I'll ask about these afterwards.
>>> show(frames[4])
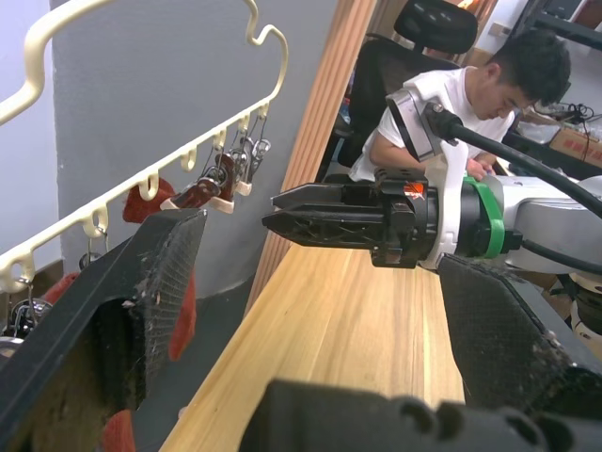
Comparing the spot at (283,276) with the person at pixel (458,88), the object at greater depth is the person at pixel (458,88).
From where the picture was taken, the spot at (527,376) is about 6.6 cm away.
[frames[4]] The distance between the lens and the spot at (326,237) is 21.2 cm.
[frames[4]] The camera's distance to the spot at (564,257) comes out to 20.9 cm.
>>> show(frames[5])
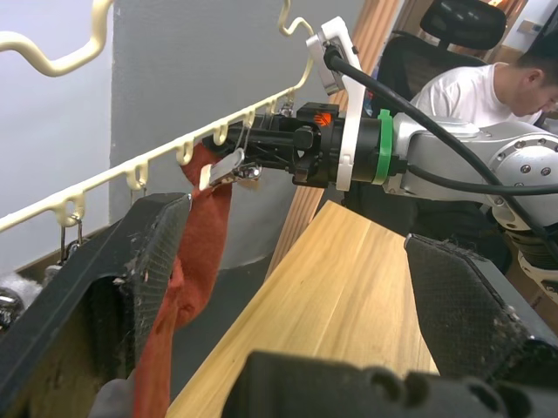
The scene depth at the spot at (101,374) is 7.0 cm.
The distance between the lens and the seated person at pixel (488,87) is 97.0 cm.
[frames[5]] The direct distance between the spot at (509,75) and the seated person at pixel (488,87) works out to 5.6 cm.
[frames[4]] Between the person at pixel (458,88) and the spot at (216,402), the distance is 99.3 cm.
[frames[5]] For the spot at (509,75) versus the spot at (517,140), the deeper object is the spot at (509,75).
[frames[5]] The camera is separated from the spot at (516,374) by 6.6 cm.
